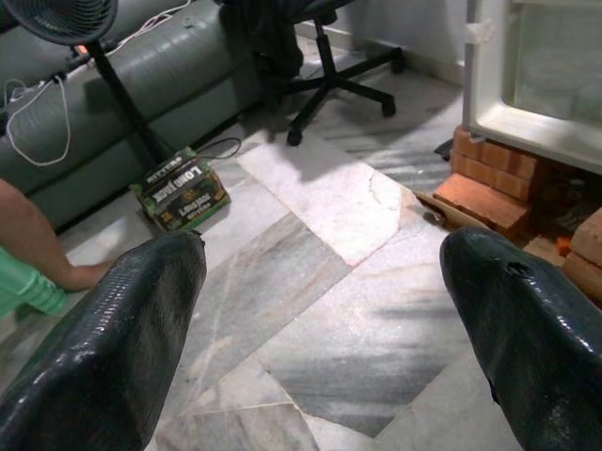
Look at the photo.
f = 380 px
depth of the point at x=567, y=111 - 73.3 cm
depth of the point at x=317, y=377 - 78.8 cm
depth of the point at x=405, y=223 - 98.6 cm
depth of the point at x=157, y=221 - 117.4 cm
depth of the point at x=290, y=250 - 103.9 cm
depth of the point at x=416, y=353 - 76.4 cm
